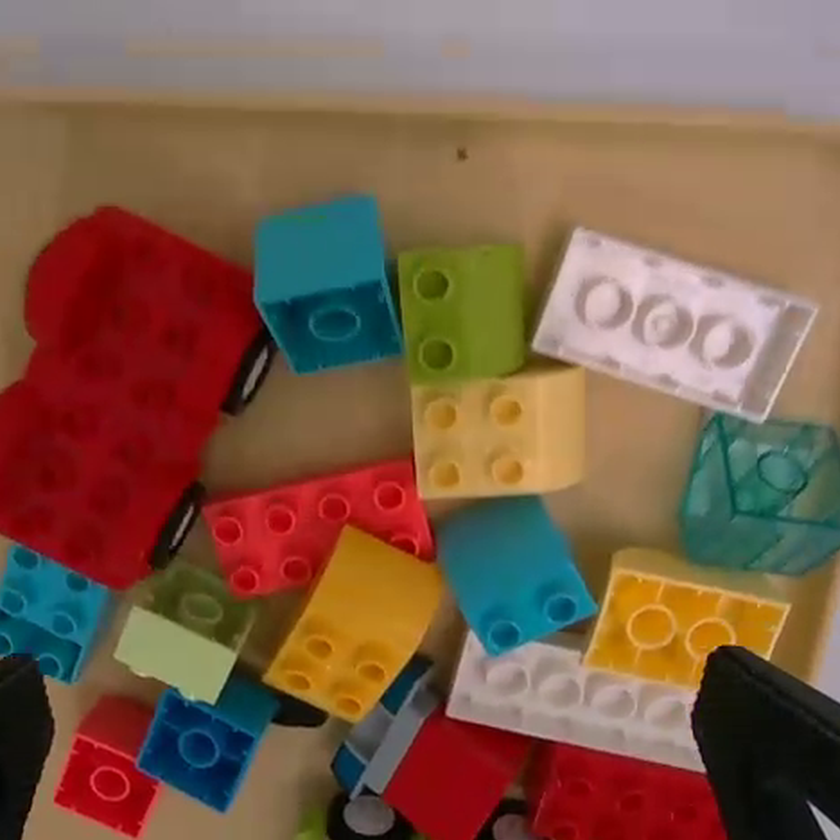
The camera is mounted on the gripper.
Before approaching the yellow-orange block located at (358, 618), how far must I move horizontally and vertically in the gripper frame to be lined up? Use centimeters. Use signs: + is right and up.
-0.4, -5.5
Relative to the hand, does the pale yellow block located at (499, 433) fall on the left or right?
right
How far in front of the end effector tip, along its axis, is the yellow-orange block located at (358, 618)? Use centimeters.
7.9
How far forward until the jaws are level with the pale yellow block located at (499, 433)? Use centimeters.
9.4
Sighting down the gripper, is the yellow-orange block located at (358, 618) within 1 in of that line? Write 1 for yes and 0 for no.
0
